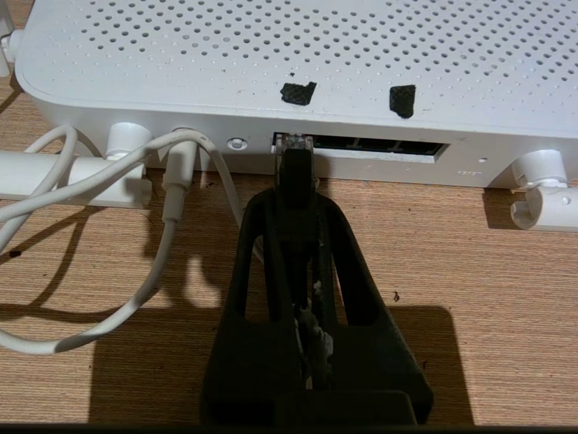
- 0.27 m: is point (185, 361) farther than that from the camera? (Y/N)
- N
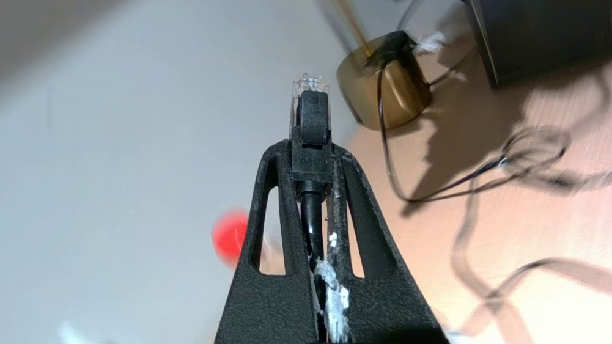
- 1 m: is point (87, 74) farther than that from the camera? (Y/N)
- N
